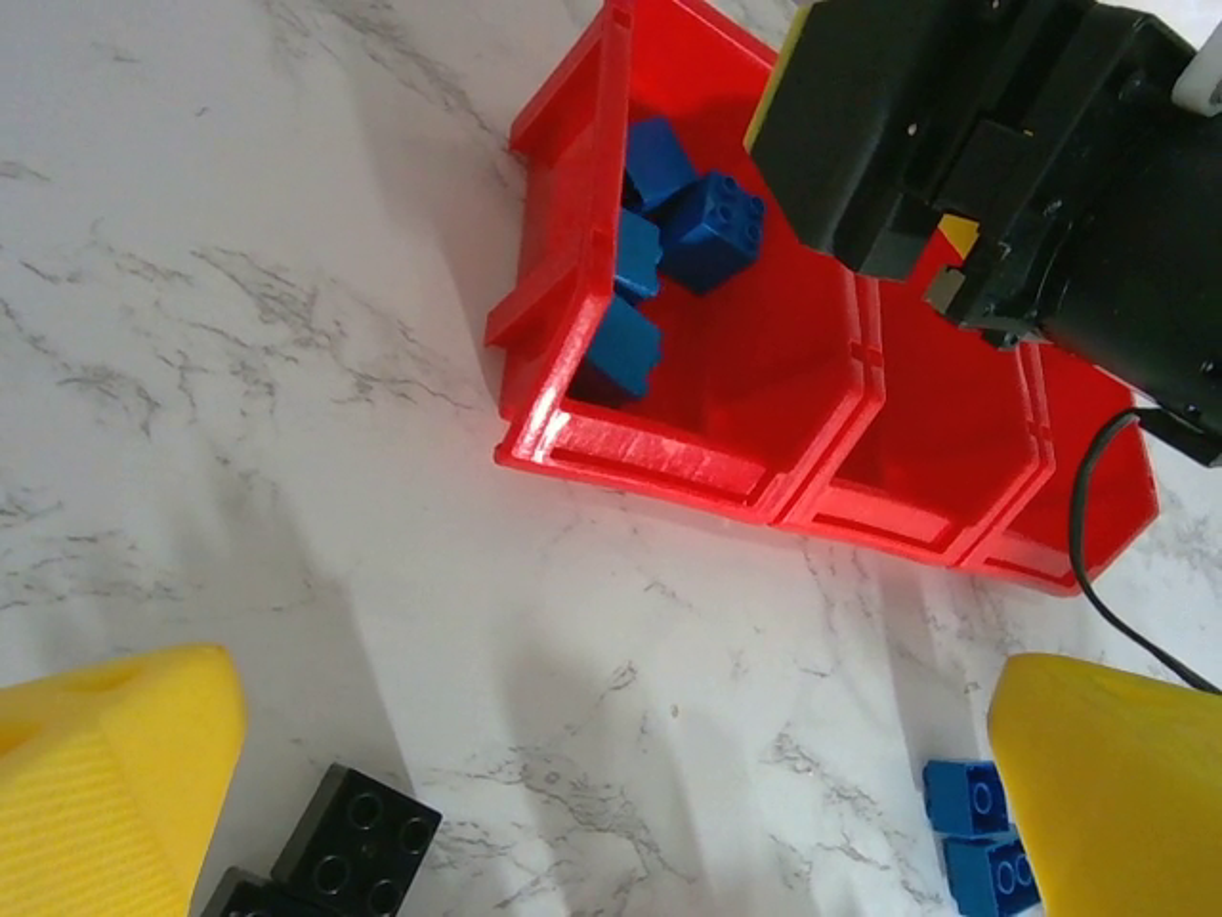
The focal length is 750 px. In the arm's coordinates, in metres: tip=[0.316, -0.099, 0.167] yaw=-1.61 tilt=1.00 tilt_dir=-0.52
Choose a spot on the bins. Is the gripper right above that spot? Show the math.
Bins: at (650, 459)
Where the gripper would land: (308, 694)
Gap right in the picture ≈ 0.096 m
Gap up in the picture ≈ 0.081 m
Picture right, in the arm's axes = (cos(yaw), sin(yaw)) = (cos(-1.61), sin(-1.61)) = (-0.039, -0.999)
Picture up, in the arm's axes = (-sin(yaw), cos(yaw)) = (0.999, -0.039)
Move = gap right * picture right + gap up * picture up = 0.096 * (-0.039, -0.999) + 0.081 * (0.999, -0.039) = (0.077, -0.099) m
Goal = tip + move = (0.316, -0.099) + (0.077, -0.099) = (0.393, -0.198) m
Distance to move = sqrt(0.077^2 + (-0.099)^2) = 0.125 m
Lined up (within 0.02 m)? 0.125 >= 0.02, so no
